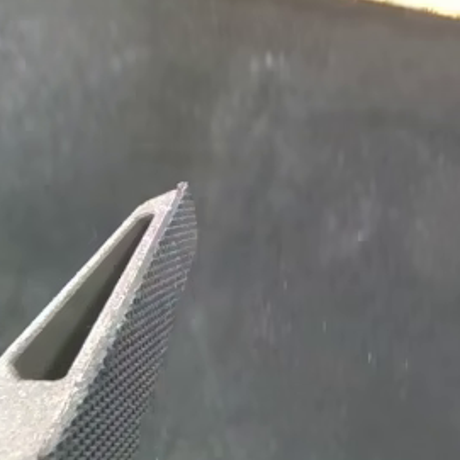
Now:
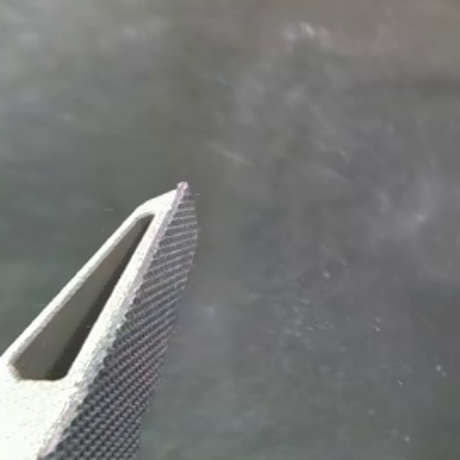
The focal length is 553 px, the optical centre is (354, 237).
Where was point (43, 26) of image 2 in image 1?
[31, 53]
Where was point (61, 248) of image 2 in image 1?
[72, 267]
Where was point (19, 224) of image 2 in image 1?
[34, 247]
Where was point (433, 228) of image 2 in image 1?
[372, 247]
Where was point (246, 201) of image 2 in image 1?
[221, 224]
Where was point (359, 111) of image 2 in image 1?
[314, 140]
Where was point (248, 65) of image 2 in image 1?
[218, 94]
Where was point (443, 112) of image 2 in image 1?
[385, 142]
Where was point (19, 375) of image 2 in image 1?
on the gripper
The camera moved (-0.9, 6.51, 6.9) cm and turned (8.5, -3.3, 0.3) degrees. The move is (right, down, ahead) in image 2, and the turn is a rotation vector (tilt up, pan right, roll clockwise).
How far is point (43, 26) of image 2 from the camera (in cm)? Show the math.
Same point in image 1: (31, 53)
Lens distortion: small
Without the rotation = (31, 53) rotated by (-8.5, 3.3, -0.3) degrees = (82, 146)
Parallax in y = 146 - 26 = 120 px
Pixels from centre = 146 - 237 = -91 px
Depth = (focal length * move down - pixels from centre * move ahead) / parallax = (553 * 6.51 - (-91) * 6.9) / 120 = (3600.03 - (-627.9)) / 120 = 4227.93 / 120 = 35.2 cm
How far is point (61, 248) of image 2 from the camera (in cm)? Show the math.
Same point in image 1: (72, 267)
Lens distortion: small
Without the rotation = (72, 267) rotated by (-8.5, 3.3, -0.3) degrees = (107, 350)
Parallax in y = 350 - 248 = 102 px
Pixels from centre = 350 - 237 = 113 px
Depth = (focal length * move down - pixels from centre * move ahead) / parallax = (553 * 6.51 - 113 * 6.9) / 102 = (3600.03 - 779.7) / 102 = 2820.33 / 102 = 27.7 cm
